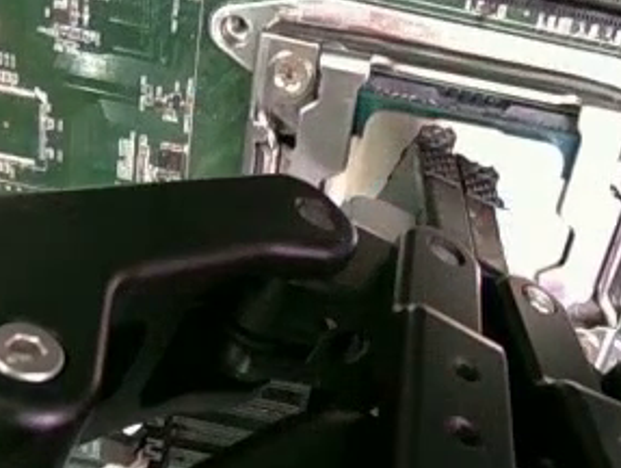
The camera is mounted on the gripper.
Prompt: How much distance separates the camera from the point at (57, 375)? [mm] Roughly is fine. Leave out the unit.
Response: 72

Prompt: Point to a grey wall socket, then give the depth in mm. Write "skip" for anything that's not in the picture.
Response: skip

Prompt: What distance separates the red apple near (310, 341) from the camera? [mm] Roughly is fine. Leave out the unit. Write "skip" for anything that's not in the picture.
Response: skip

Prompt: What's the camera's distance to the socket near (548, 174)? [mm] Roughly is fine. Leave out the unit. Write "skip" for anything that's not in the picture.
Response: 161

